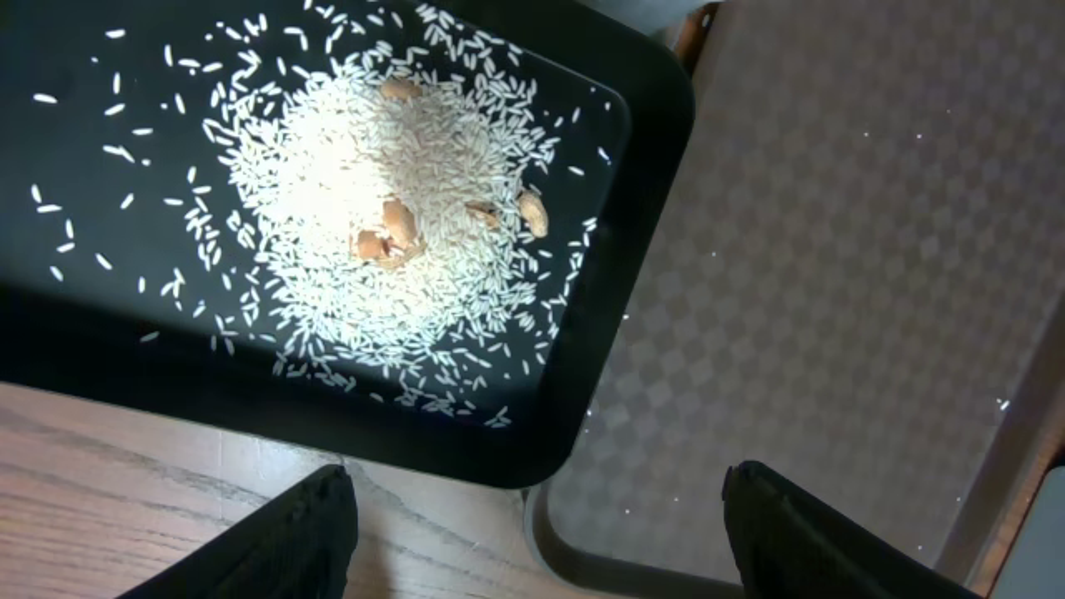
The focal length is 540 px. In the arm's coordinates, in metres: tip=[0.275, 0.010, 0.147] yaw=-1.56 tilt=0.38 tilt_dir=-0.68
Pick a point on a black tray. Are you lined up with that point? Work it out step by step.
Black tray: pixel (75, 355)
Where the gripper would land: (448, 320)
Offset right in the image ≈ -0.140 m
Offset up in the image ≈ -0.004 m
Image right, in the arm's axes = (cos(yaw), sin(yaw)) = (cos(-1.56), sin(-1.56)) = (0.011, -1.000)
Image up, in the arm's axes = (-sin(yaw), cos(yaw)) = (1.000, 0.011)
Move = offset right × image right + offset up × image up = -0.140 × (0.011, -1.000) + (-0.004) × (1.000, 0.011) = (-0.006, 0.140) m
New position = tip + move = (0.275, 0.010) + (-0.006, 0.140) = (0.269, 0.150) m
Length of the move = √((-0.006)² + 0.140²) = 0.140 m
Lined up (within 0.02 m)? 0.140 ≥ 0.02, so no
